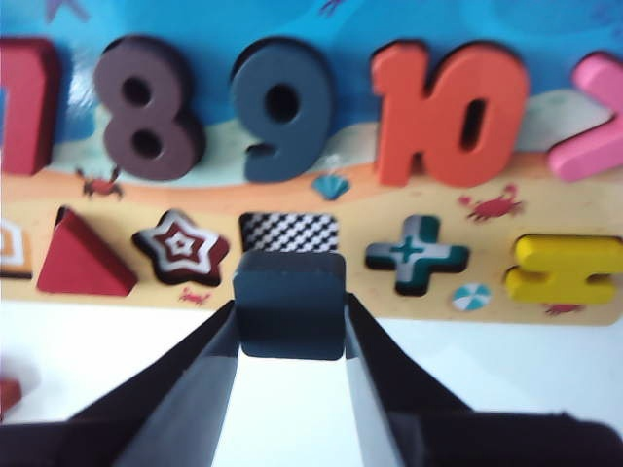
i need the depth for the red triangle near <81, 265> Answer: I'd say 16.0 cm.
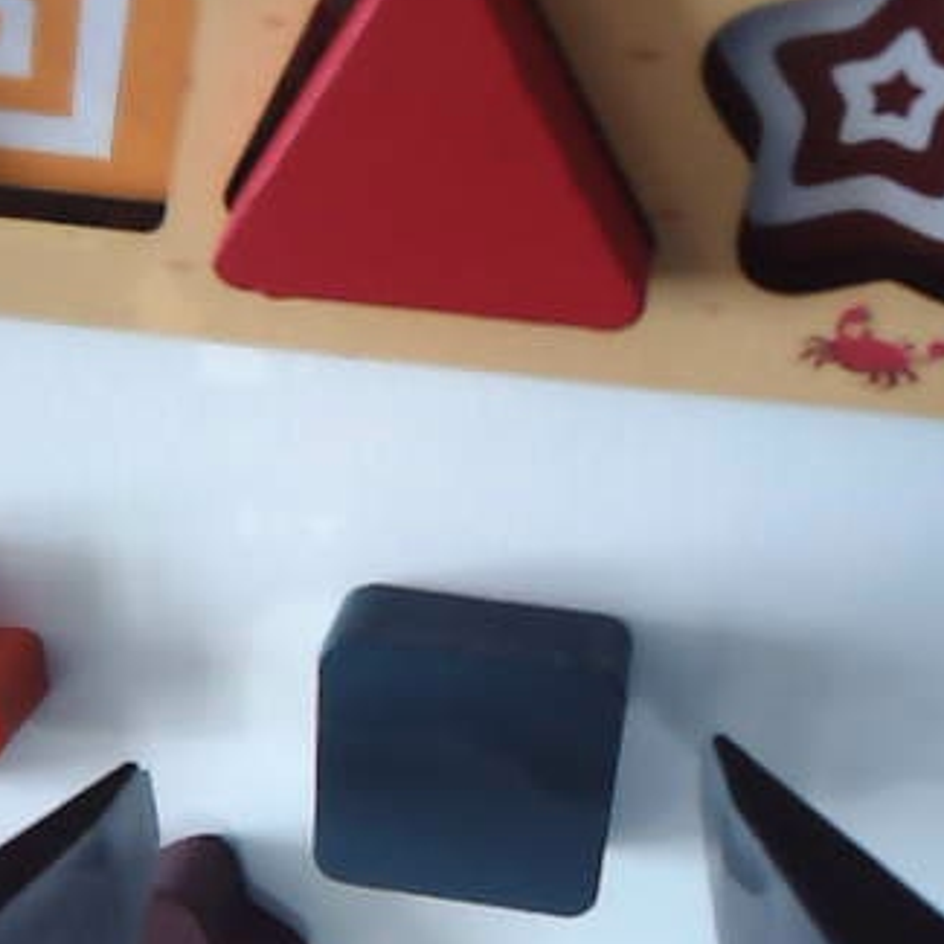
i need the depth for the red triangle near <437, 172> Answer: I'd say 10.2 cm.
